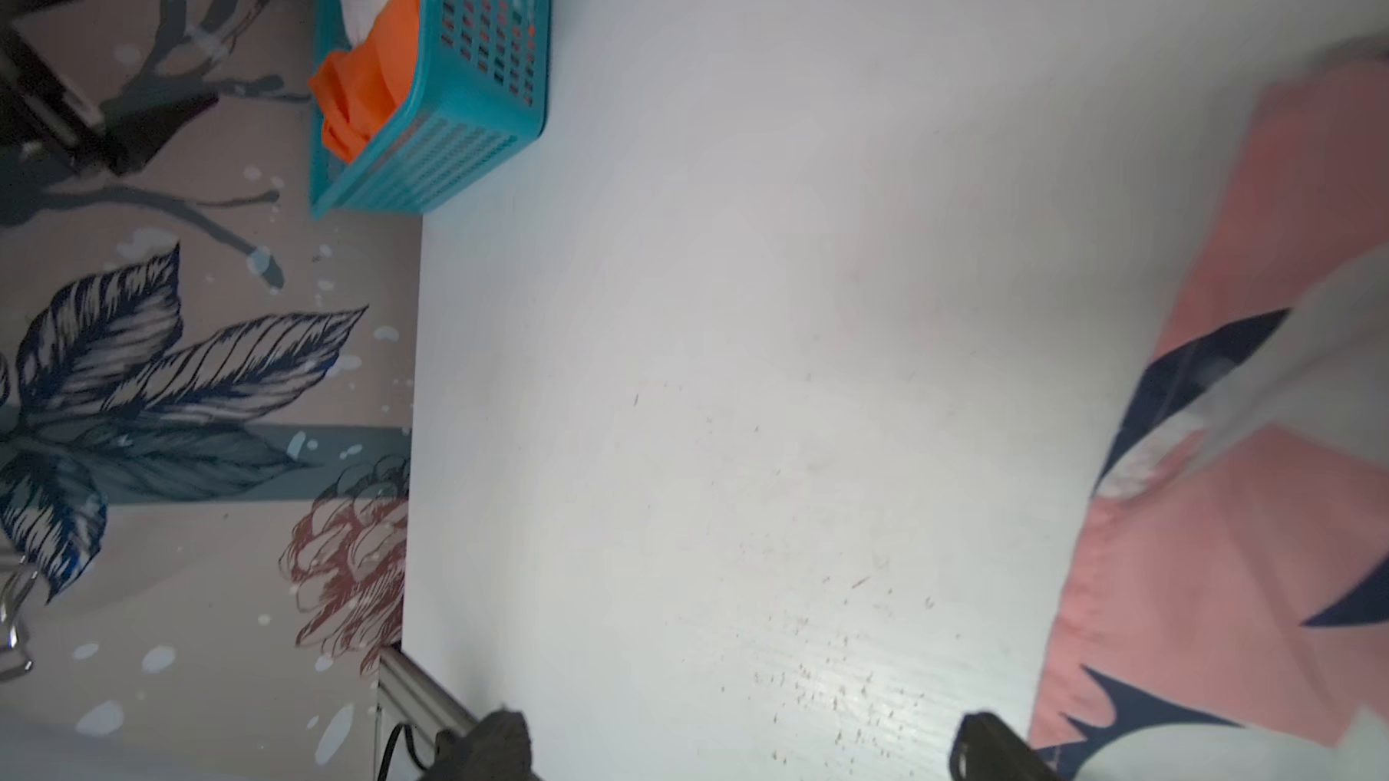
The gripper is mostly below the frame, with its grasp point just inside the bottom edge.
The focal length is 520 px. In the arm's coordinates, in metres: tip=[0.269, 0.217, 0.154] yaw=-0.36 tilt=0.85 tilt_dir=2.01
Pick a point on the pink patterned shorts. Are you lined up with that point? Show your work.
Pink patterned shorts: pixel (1277, 545)
Spot straight below the gripper: (972, 606)
Offset right in the image ≈ 0.087 m
Offset up in the image ≈ 0.028 m
Image right, in the arm's axes = (cos(yaw), sin(yaw)) = (cos(-0.36), sin(-0.36)) = (0.936, -0.352)
Image up, in the arm's axes = (-sin(yaw), cos(yaw)) = (0.352, 0.936)
Move = offset right · image right + offset up · image up = 0.087 · (0.936, -0.352) + 0.028 · (0.352, 0.936) = (0.091, -0.004) m
Goal = tip + move = (0.269, 0.217) + (0.091, -0.004) = (0.360, 0.213) m
Distance to move = √(0.091² + (-0.004)²) = 0.091 m
Lined up (within 0.02 m)? 0.091 ≥ 0.02, so no
